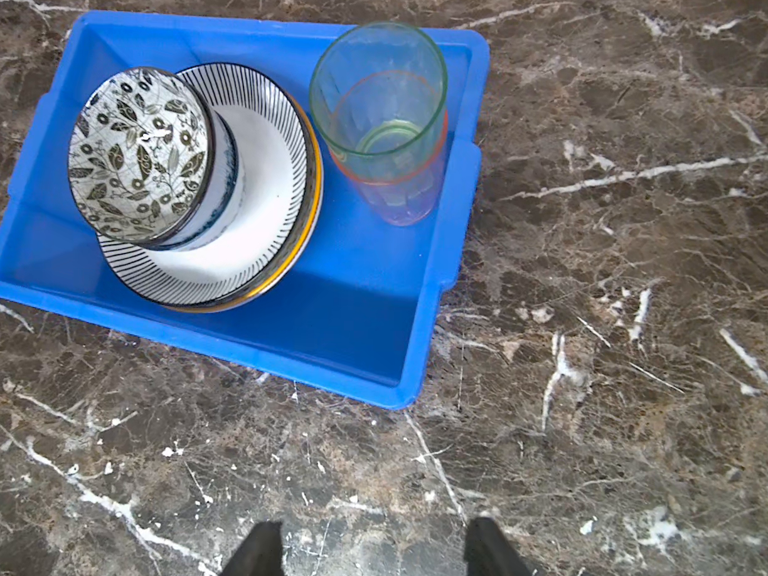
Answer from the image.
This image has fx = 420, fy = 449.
* **the black-and-white leaf bowl near [140, 153] alignment move from the gripper's centerline:** left 18.7 centimetres, then up 3.4 centimetres
* **finger alignment to the blue-and-white bowl near [224, 191]:** left 10.5 centimetres, then up 1.6 centimetres
* **side shift to align with the striped-rim plate near [268, 209]:** left 8.8 centimetres
* **the pinkish cup near [400, 206] offset from gripper (L/R):** right 2.3 centimetres
* **fingers to the blue-and-white bowl near [224, 191] forward along the gripper's pointing direction:** 24.9 centimetres
* **gripper-frame up/down to the pinkish cup near [400, 206]:** up 0.4 centimetres
